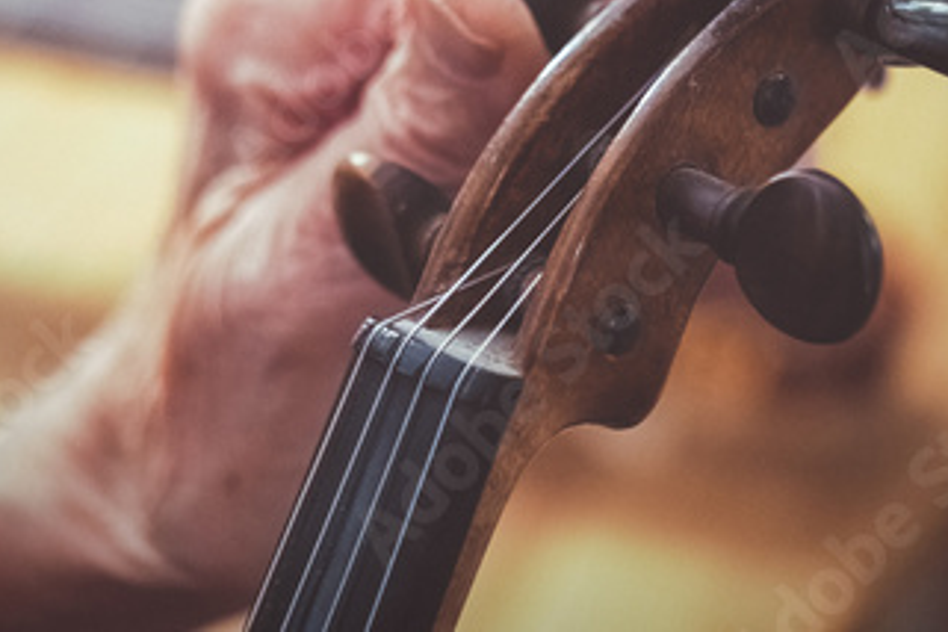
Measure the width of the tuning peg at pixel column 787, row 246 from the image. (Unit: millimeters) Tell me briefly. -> Something like 18 millimeters.
